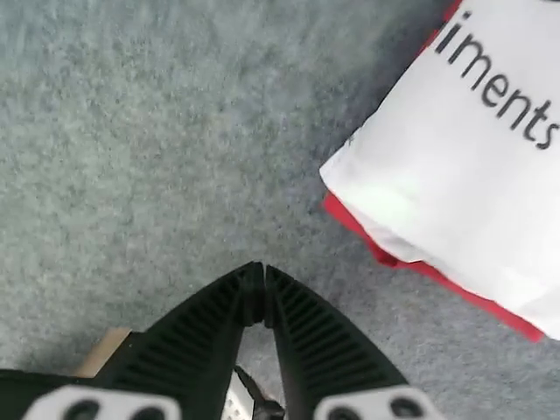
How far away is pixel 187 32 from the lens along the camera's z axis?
180mm

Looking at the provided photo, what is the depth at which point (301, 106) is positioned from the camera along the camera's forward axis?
19.2 cm

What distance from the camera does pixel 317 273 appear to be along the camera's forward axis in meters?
0.236

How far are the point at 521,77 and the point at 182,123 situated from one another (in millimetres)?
152

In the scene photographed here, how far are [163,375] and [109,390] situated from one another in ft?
0.035

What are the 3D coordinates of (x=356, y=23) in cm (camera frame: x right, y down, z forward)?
(3.0, -8.3, 17.5)

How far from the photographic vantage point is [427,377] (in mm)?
271

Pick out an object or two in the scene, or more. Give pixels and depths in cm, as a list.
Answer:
- red shirt [398, 255]: 17.9 cm
- white shirt [464, 167]: 16.4 cm

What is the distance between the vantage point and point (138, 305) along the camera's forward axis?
25.0 cm

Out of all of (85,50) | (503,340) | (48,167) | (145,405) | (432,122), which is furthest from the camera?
(503,340)

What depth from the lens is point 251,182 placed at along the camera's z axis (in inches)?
8.32

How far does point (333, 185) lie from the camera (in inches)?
6.60

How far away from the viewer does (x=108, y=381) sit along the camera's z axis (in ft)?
0.262

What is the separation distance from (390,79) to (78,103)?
0.501 ft

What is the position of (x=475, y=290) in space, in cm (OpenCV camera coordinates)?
(8.8, 3.8, 18.7)

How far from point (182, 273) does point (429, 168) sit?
154mm

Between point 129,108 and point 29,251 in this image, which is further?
point 29,251

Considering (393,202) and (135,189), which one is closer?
(393,202)
